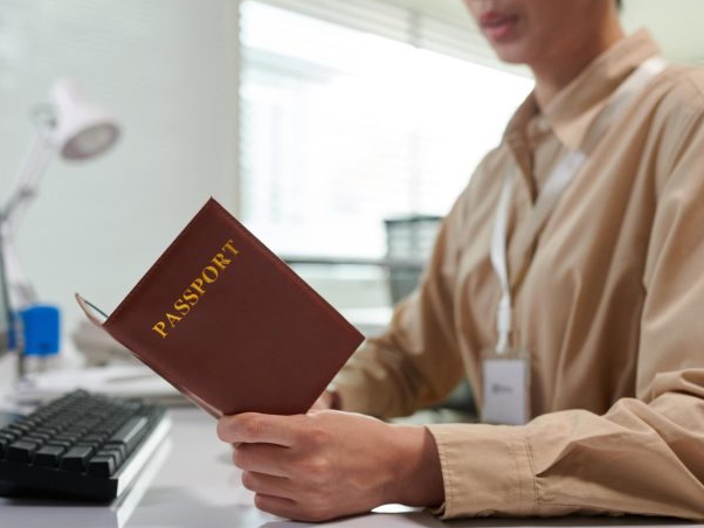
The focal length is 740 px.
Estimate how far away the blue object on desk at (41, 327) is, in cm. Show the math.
Endpoints: (39, 303), (39, 357)
Real span ~ 11.0 cm
Span in the image = 357 - 303 = 54 px
Distance = focal length * real span / span in the image = 740 * 11.0 / 54 = 150.7 cm
